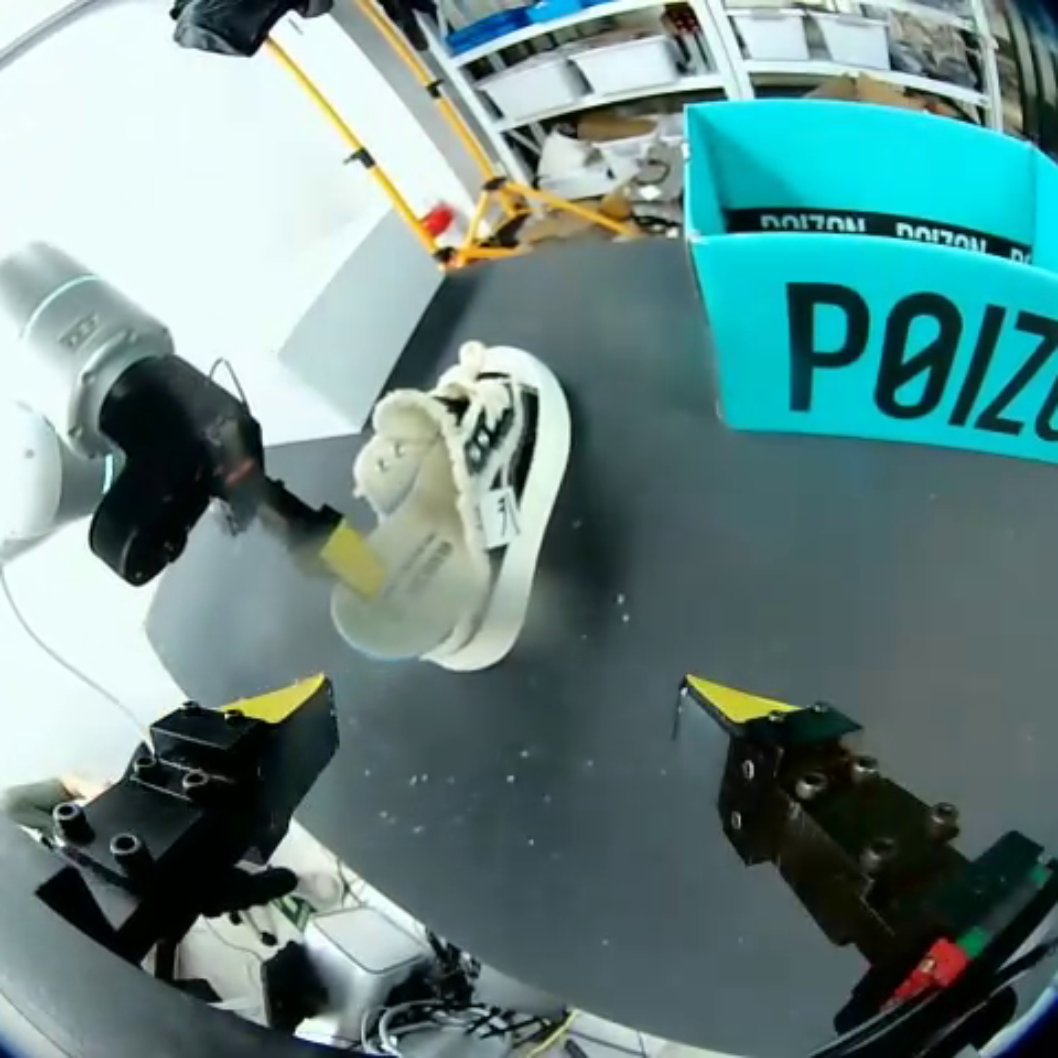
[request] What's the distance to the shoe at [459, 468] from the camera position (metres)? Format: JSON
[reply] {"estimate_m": 0.265}
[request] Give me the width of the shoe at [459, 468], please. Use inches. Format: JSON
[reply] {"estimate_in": 5.1}
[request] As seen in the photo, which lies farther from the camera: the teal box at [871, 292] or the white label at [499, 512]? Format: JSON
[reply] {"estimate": "white label"}
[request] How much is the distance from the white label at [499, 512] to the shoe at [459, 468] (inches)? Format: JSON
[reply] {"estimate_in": 1.5}
